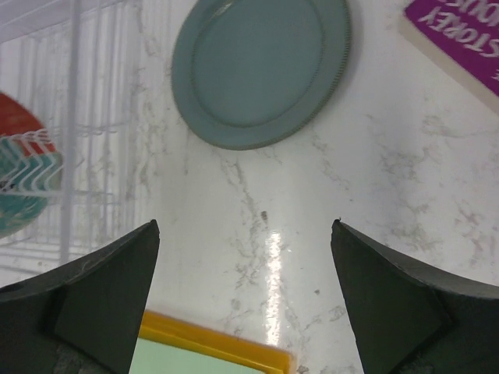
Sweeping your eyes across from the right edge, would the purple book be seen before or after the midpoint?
Before.

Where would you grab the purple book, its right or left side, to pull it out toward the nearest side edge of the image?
Right.

